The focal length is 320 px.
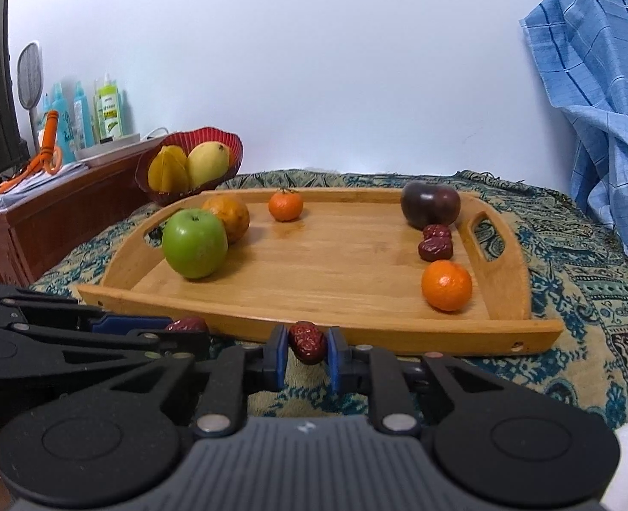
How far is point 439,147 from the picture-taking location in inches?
25.81

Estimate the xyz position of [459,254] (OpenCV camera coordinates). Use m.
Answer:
(0.136, -0.001, 0.275)

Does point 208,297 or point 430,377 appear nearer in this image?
point 430,377

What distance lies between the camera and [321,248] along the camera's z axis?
305 millimetres

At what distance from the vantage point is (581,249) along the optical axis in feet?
0.939

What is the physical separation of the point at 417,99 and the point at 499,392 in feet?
2.287

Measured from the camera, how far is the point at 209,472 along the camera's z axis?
0.139 feet

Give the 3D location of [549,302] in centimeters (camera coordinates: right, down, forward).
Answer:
(19.7, 4.0, 21.2)

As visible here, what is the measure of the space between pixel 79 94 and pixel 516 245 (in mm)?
916

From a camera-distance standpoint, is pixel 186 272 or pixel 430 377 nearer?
pixel 430 377

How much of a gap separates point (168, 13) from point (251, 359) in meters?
0.942

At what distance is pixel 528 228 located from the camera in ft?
1.082

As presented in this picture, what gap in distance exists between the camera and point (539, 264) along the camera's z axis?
0.855 ft

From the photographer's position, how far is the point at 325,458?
4.8 cm

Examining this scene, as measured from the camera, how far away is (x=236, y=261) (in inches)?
11.72

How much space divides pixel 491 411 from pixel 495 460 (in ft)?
0.052

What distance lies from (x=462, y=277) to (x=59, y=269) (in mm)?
503

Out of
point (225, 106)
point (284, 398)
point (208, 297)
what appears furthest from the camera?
point (225, 106)

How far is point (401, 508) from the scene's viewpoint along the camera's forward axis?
0.116 feet

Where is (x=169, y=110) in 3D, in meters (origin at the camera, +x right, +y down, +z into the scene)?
(-0.399, -0.401, 0.755)

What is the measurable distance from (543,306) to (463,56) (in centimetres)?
60.0

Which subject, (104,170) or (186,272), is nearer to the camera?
(186,272)

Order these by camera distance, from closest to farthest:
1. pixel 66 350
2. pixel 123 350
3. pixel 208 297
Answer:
pixel 66 350, pixel 123 350, pixel 208 297
